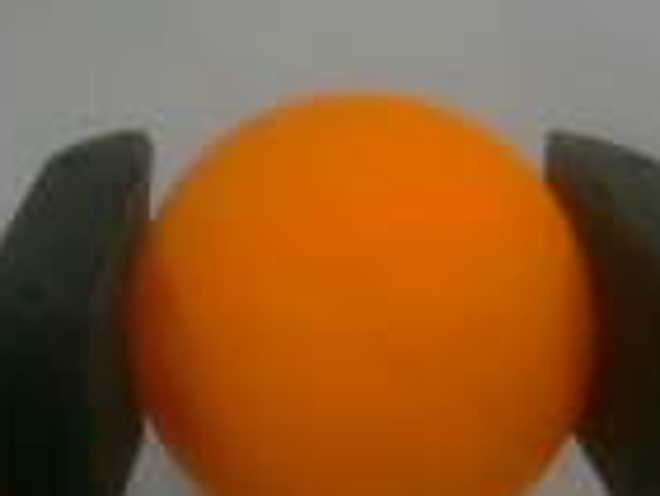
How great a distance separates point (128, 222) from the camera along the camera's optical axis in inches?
3.35

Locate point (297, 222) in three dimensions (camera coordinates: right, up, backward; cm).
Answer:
(-0.2, 0.2, -7.1)

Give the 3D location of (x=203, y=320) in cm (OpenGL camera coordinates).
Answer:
(-0.9, -0.5, -7.5)

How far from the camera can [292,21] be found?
171 millimetres

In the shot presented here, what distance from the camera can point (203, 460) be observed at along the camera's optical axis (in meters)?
0.077

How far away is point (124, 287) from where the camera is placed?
0.081 m

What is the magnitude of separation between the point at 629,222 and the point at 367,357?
2.7 centimetres

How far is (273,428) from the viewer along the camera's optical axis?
72 millimetres

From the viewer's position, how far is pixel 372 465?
71mm

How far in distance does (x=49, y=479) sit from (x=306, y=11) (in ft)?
0.386

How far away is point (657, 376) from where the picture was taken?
7.6 centimetres

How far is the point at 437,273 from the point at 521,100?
0.339 ft

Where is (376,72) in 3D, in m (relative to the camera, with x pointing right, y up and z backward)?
(0.008, 0.029, -0.167)

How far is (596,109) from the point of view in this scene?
0.165 meters

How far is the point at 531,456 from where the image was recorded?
7.7cm

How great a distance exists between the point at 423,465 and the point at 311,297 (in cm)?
1.4
